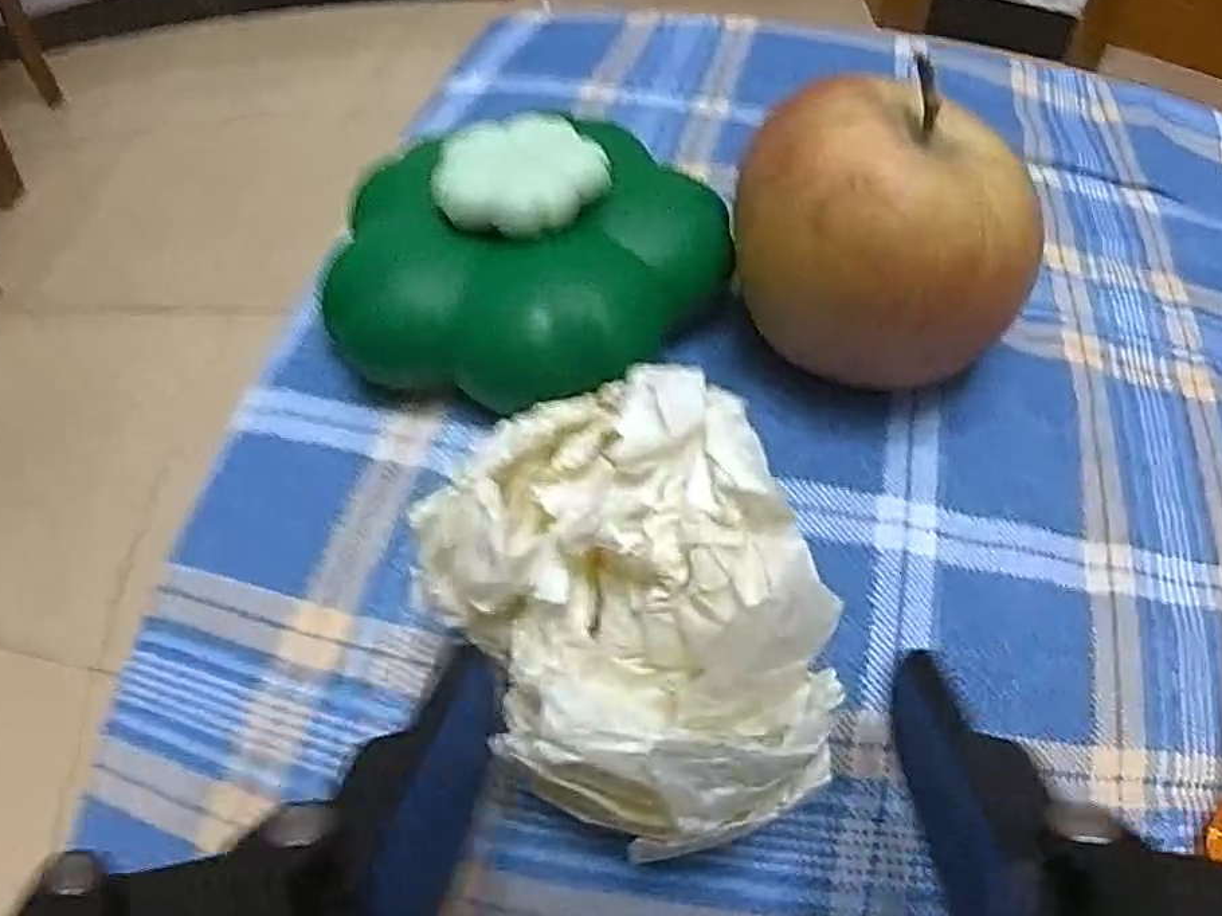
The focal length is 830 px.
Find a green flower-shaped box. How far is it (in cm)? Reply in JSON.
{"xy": [524, 262], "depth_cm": 16.2}
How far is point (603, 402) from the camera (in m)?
0.112
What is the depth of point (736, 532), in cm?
10.2
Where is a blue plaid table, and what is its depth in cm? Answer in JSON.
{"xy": [1088, 437], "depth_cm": 18.3}
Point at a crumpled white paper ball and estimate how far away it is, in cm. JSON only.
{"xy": [638, 611], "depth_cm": 10.2}
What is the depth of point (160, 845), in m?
0.107
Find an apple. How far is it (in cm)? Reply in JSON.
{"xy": [886, 235], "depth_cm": 14.4}
